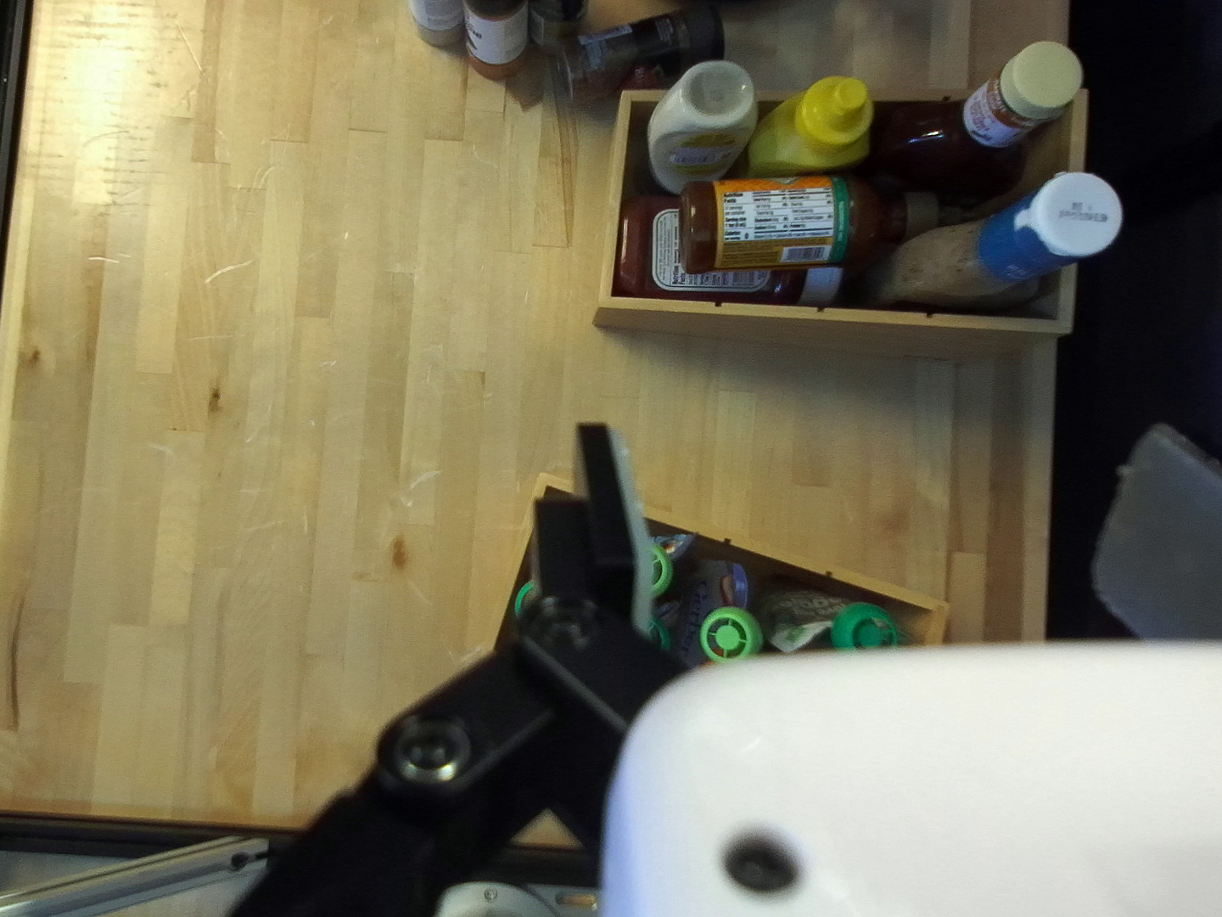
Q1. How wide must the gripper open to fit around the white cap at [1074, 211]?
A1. around 1.7 in

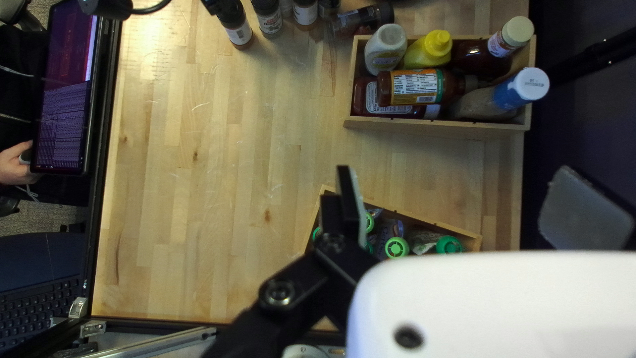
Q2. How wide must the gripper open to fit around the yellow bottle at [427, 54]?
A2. around 1.8 in

